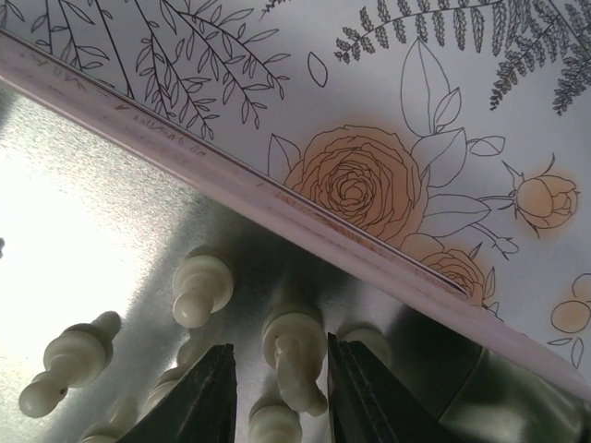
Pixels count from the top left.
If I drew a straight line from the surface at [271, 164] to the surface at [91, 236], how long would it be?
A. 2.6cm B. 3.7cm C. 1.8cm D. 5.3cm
D.

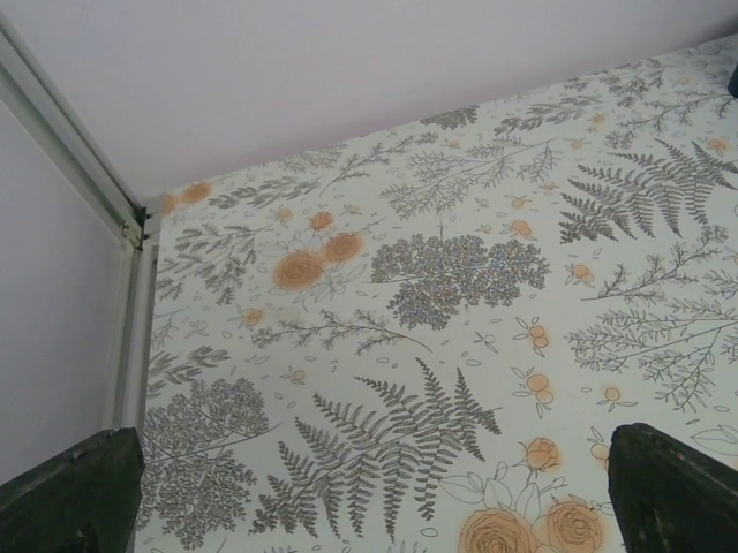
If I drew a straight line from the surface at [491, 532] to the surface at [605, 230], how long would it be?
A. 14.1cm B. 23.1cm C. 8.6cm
B.

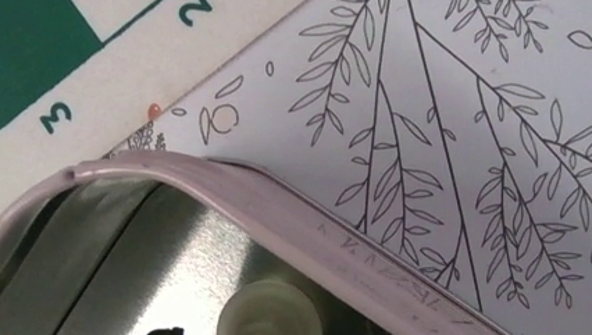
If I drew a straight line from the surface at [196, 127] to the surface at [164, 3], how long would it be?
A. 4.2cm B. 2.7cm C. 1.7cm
B.

